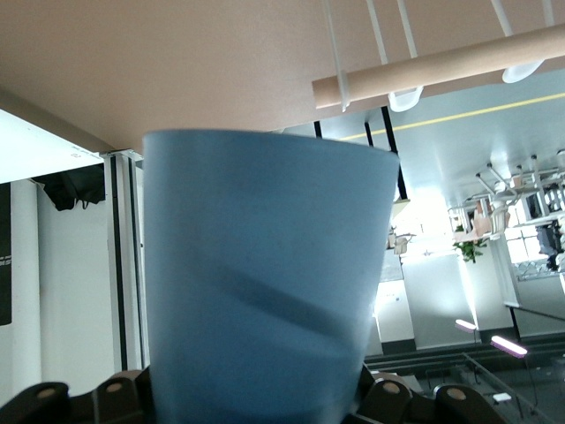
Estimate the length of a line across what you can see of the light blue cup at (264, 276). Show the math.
Actual size ≈ 6.8 cm
Endpoints: (145, 276), (380, 276)
Apparent size = 380 − 145 = 235 px
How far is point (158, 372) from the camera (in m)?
0.099
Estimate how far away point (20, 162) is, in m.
0.593
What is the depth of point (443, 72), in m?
0.157
